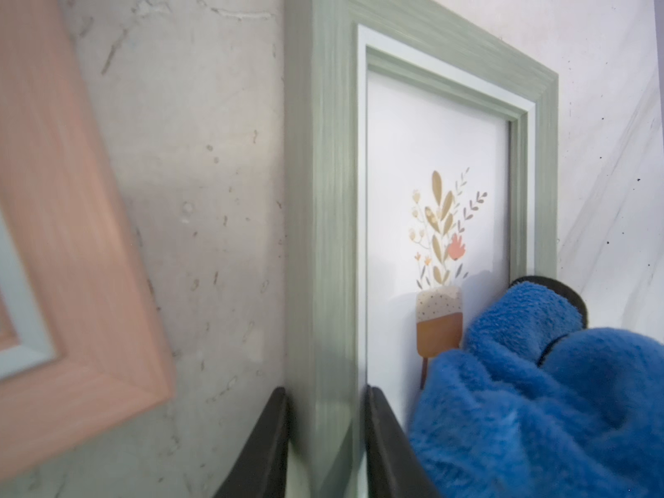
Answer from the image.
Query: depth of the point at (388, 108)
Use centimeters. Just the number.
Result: 11.1
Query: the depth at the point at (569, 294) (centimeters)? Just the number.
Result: 14.6
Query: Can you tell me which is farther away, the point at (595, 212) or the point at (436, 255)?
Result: point at (595, 212)
